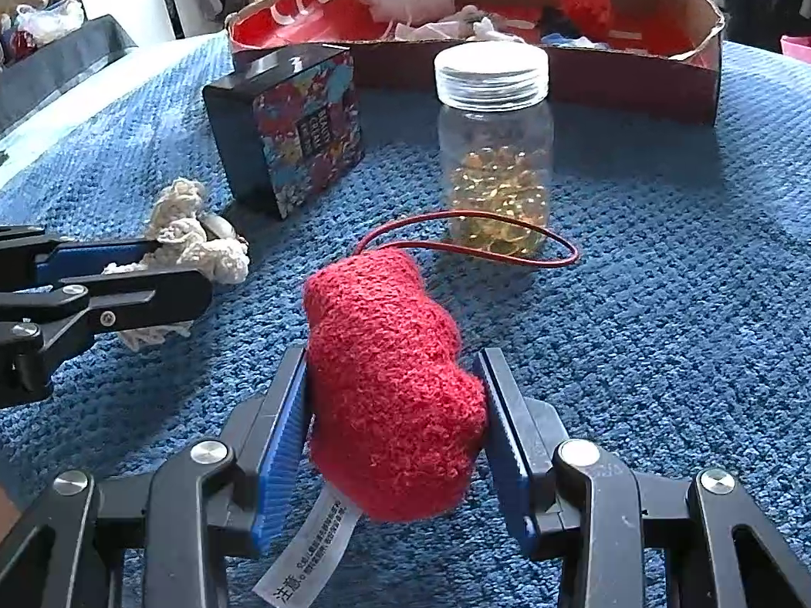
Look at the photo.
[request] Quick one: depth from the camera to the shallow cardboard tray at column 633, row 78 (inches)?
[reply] 9.5
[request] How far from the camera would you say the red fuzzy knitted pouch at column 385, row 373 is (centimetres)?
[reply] 10.0
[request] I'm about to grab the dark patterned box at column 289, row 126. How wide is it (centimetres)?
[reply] 7.5
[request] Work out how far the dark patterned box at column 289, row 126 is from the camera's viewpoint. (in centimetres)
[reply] 21.1
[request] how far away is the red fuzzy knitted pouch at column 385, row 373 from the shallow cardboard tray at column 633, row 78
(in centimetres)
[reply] 23.7
